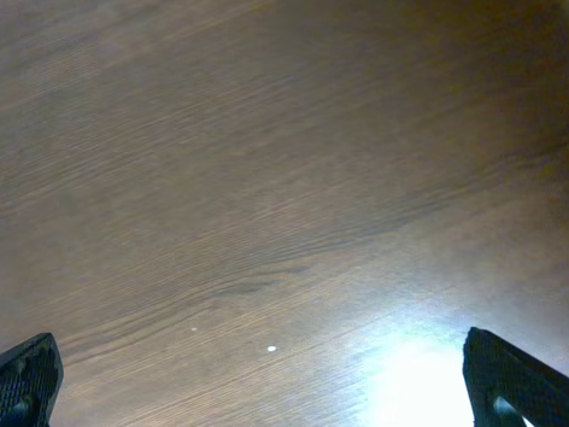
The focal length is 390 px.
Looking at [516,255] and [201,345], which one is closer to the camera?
[201,345]

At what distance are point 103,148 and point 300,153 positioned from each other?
0.205m

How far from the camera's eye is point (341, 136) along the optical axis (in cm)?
41.8

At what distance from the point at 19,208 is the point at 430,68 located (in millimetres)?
457

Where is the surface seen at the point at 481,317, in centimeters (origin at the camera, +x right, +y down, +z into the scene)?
(20.0, 10.7, 41.8)

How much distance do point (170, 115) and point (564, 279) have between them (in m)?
0.444

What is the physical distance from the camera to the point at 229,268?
39.4cm

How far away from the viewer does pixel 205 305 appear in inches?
15.28

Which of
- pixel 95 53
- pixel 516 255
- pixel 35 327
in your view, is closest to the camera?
pixel 35 327

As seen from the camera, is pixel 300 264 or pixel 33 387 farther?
pixel 300 264

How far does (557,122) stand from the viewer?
445 millimetres

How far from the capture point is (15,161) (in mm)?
378

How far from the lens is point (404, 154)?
42.3cm

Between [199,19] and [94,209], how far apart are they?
0.230 m

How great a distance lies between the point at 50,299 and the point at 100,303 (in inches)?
2.02

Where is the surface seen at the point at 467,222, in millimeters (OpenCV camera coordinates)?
(189, 9, 425)

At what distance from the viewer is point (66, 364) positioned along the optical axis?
8.7cm

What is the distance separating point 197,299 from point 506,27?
0.444 metres

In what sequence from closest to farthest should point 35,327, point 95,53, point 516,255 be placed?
point 35,327
point 95,53
point 516,255

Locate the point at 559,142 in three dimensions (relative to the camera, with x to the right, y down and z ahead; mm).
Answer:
(293, -75, 443)

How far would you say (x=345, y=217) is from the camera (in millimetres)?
411

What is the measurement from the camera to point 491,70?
442mm
